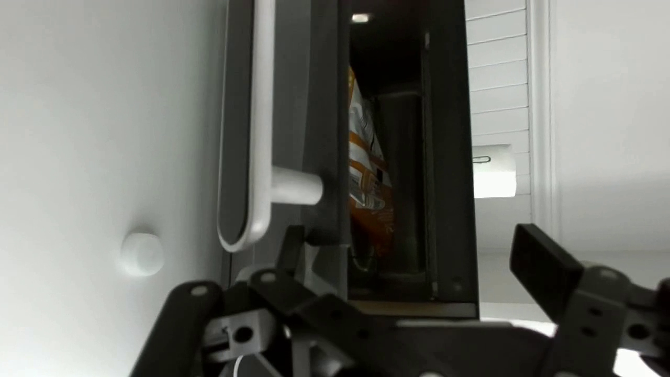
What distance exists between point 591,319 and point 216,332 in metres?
0.094

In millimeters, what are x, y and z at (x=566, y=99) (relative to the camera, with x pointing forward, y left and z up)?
(1326, -789, 317)

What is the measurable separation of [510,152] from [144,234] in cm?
75.6

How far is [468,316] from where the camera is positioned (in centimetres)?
24.5

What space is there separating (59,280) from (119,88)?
0.377 feet

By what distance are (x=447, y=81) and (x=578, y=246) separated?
1.433m

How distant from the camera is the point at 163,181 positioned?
26.2 cm

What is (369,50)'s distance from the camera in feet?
1.315

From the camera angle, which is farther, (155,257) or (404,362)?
(155,257)

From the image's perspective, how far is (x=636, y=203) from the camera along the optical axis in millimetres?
1316

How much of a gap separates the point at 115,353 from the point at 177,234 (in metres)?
0.081

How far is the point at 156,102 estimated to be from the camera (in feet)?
0.851

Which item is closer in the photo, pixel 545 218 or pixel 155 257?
pixel 155 257

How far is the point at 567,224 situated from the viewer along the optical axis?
1420 millimetres

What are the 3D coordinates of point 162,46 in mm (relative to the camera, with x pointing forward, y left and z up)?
(267, 121, 100)

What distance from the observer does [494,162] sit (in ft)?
2.668

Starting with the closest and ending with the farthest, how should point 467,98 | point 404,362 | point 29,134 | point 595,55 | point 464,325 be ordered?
point 404,362 → point 464,325 → point 29,134 → point 467,98 → point 595,55

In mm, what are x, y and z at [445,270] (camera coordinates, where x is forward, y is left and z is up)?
(259, -73, -54)

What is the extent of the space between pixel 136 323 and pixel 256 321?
0.162 m

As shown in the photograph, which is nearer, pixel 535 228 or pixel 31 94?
pixel 535 228

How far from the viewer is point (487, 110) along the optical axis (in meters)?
1.447

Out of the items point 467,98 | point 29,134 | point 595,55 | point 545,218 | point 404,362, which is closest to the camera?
point 404,362

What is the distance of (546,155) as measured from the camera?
4.564 ft
